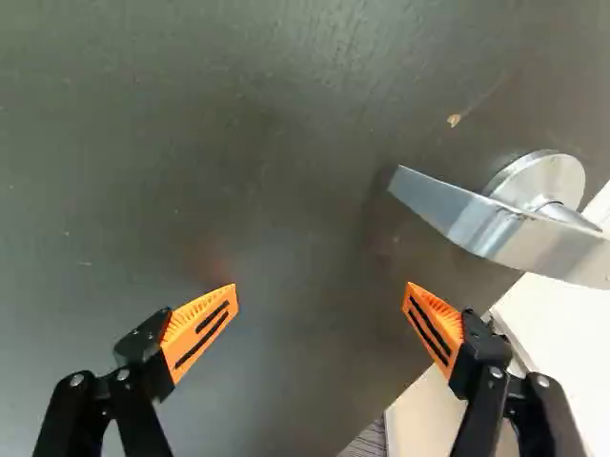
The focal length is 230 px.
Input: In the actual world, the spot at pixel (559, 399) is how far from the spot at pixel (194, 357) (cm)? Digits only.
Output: 18.0
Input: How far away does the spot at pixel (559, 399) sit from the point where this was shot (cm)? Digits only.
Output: 8.8
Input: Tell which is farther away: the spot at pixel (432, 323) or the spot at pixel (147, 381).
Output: spot at pixel (432, 323)
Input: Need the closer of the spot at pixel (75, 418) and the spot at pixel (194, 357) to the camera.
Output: spot at pixel (75, 418)
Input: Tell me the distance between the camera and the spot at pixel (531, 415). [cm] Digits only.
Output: 9.4
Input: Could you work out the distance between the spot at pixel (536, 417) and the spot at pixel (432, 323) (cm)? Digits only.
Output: 5.8
